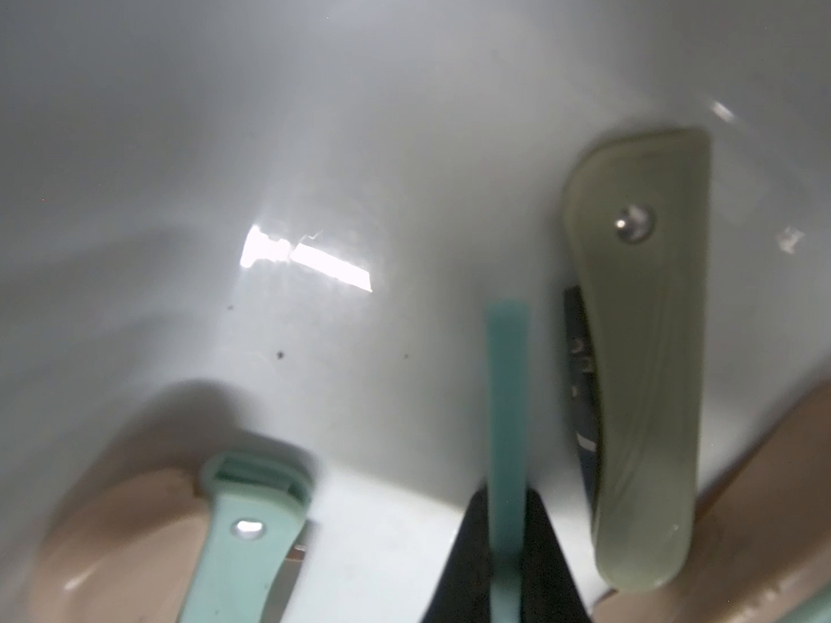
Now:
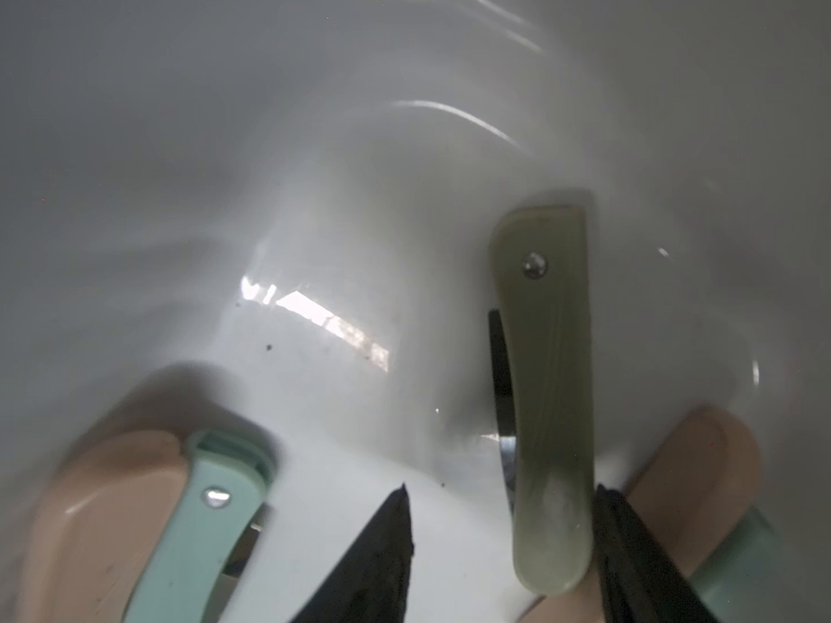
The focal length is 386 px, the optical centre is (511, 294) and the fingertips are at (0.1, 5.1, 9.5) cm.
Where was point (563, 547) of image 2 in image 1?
[654, 545]
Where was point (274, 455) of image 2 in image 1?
[308, 472]
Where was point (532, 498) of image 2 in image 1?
[620, 500]
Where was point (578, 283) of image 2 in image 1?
[695, 247]
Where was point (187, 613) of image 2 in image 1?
out of view
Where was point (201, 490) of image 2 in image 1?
[229, 524]
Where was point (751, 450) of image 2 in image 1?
out of view
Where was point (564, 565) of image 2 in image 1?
[654, 563]
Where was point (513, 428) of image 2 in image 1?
[597, 425]
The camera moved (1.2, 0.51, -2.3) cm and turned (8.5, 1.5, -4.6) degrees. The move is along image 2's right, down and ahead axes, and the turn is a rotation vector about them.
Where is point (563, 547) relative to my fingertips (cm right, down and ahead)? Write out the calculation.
In image 1: (654, 545)
Lens distortion: small
With the camera's turn undone = (654, 545) rotated by (-8.5, -1.5, 4.6) degrees = (634, 645)
Disparity in y = 645 - 547 = 98 px
Pixels from centre = 645 - 294 = 351 px
Depth = (focal length * move down - pixels from centre * move ahead) / disparity = (386 * 0.51 - 351 * (-2.3)) / 98 = (196.86 - (-807.3)) / 98 = 1004.16 / 98 = 10.2 cm
Right of the camera ≈ 1.4 cm
Down from the camera ≈ 6.3 cm
Offset = (right, down, depth) - fingertips = (1.4, 6.3, 10.2) - (0.1, 5.1, 9.5) = (1.3, 1.2, 0.7) cm
Between the fingers? maybe
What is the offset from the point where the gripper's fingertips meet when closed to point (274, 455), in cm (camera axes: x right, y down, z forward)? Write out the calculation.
In image 1: (308, 472)
Lens distortion: small
With the camera's turn undone = (308, 472) rotated by (-8.5, -1.5, 4.6) degrees = (260, 531)
Disparity in y = 531 - 455 = 76 px
Pixels from centre = 531 - 294 = 237 px
Depth = (focal length * move down - pixels from centre * move ahead) / disparity = (386 * 0.51 - 237 * (-2.3)) / 76 = (196.86 - (-545.1)) / 76 = 741.96 / 76 = 9.8 cm
Right of the camera ≈ -6.0 cm
Down from the camera ≈ 3.8 cm
Offset = (right, down, depth) - fingertips = (-6.0, 3.8, 9.8) - (0.1, 5.1, 9.5) = (-6.1, -1.3, 0.3) cm
Between the fingers? no
